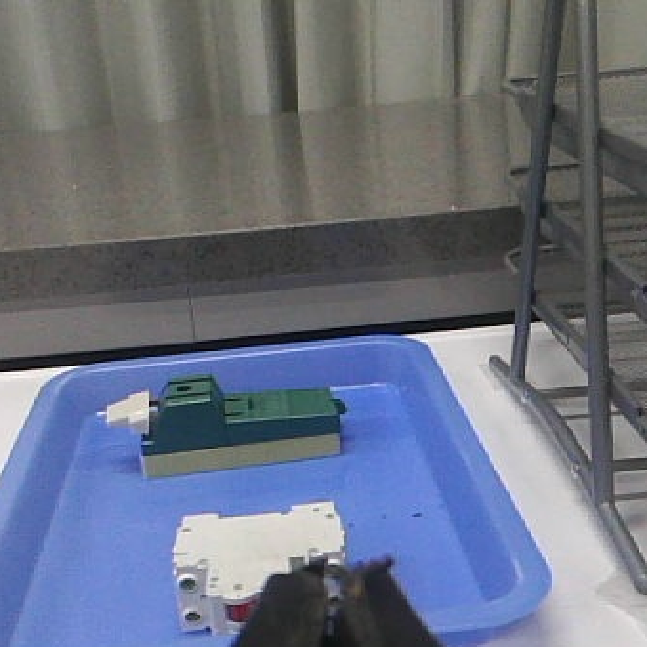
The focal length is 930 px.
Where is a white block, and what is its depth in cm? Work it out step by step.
Pixel: (252, 560)
Edge pixels: (176, 578), (339, 561)
Apparent size = √((339 − 176)² + (578 − 561)²) = 164 px
True size ≈ 7.2 cm
Distance = focal length × true size / apparent size = 930 × 7.2 / 164 = 40.8 cm
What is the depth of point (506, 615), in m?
0.38
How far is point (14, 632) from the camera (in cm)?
43.2
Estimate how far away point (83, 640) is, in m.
0.43
